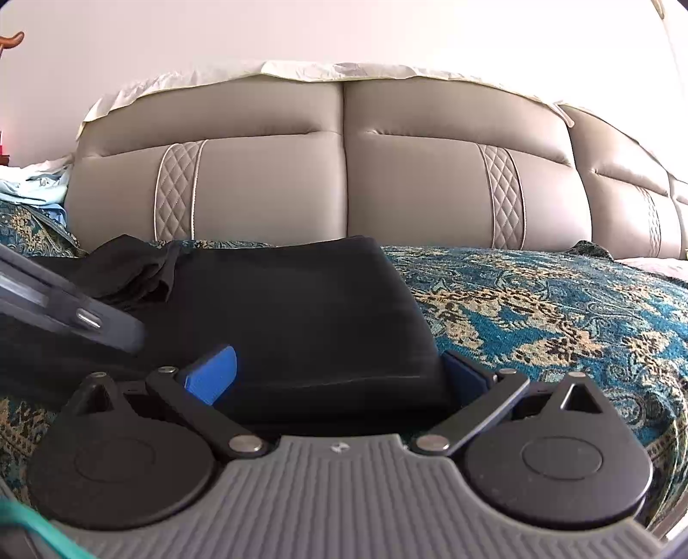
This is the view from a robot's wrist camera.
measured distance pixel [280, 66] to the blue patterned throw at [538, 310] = 70.9 cm
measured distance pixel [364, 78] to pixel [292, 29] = 29.9 cm
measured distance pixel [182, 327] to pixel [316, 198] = 45.7 cm
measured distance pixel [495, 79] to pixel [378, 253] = 79.9 cm
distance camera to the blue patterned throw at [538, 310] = 21.3 cm
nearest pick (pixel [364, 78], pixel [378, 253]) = pixel [378, 253]
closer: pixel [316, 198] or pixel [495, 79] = pixel [316, 198]
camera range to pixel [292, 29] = 69.3 cm
